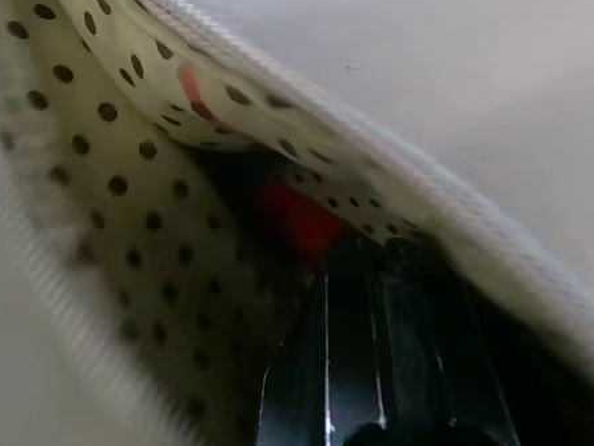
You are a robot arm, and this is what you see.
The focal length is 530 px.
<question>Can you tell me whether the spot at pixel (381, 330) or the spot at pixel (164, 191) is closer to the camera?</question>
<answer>the spot at pixel (381, 330)</answer>
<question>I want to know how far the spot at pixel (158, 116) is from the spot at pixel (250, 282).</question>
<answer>3.6 cm</answer>
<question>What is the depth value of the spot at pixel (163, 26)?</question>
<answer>7.1 cm</answer>
